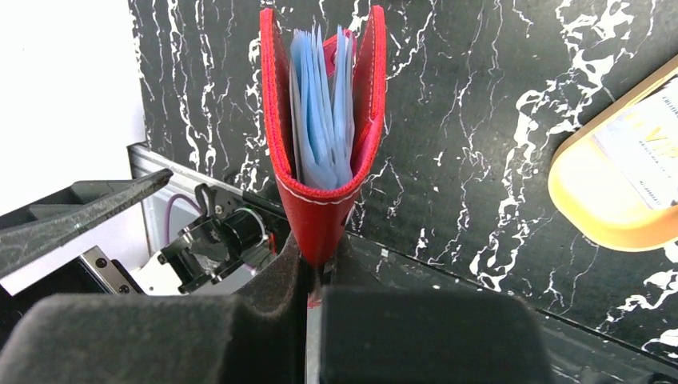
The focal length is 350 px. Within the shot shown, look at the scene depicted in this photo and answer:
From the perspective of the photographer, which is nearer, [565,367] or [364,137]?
[364,137]

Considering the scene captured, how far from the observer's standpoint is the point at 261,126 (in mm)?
472

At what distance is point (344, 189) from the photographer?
0.247ft

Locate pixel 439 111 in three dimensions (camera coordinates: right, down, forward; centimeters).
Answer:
(10.1, -8.5, 35.0)

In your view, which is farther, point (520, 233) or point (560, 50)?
point (520, 233)

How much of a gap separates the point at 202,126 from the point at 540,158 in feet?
1.493

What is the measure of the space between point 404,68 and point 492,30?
0.284 feet

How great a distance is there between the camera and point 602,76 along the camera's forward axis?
0.906ft

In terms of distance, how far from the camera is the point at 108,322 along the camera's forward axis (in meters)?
0.031

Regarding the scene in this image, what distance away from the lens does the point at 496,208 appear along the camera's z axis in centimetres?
35.6

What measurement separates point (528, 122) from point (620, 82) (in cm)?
7.0

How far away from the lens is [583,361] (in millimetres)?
368

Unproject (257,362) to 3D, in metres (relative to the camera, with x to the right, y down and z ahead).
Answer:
(-0.011, 0.022, 0.045)

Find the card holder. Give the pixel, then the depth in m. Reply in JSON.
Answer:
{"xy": [320, 192], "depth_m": 0.075}

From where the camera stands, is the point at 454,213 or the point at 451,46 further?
the point at 454,213

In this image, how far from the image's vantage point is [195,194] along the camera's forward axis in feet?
1.802

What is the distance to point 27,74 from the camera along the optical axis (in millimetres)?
479
